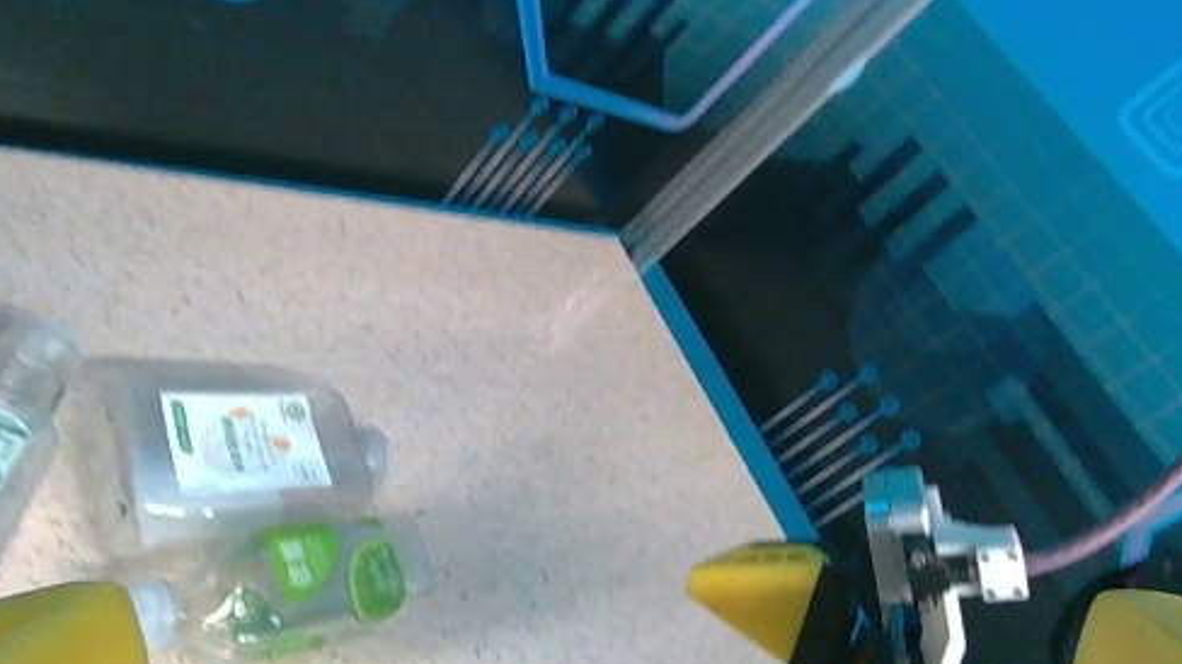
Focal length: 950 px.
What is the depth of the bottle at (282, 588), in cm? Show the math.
True span ≈ 6.1 cm
Opposite edges: (265, 532), (302, 650)
Span in the image = √((302 − 265)² + (650 − 532)²) = 124 px
Distance = focal length × true span ÷ span in the image = 950 × 6.1 ÷ 124 = 46.7 cm
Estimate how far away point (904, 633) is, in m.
0.37
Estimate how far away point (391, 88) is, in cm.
72.8
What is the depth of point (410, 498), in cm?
62.4
